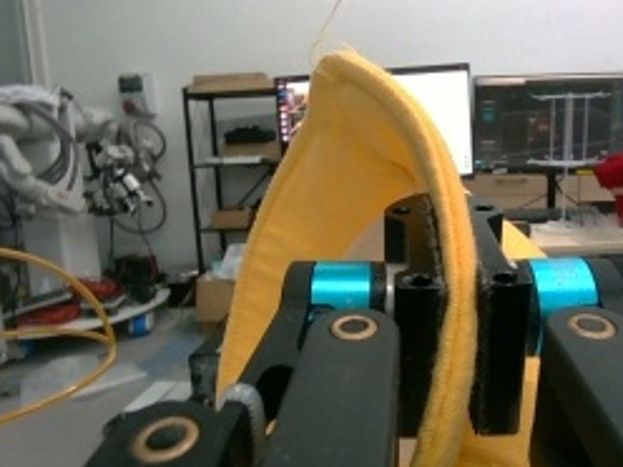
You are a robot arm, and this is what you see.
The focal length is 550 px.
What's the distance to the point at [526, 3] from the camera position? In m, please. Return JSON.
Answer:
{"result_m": 2.87}
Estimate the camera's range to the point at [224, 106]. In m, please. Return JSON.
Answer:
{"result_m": 3.49}
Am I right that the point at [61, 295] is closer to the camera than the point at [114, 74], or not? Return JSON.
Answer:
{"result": true}
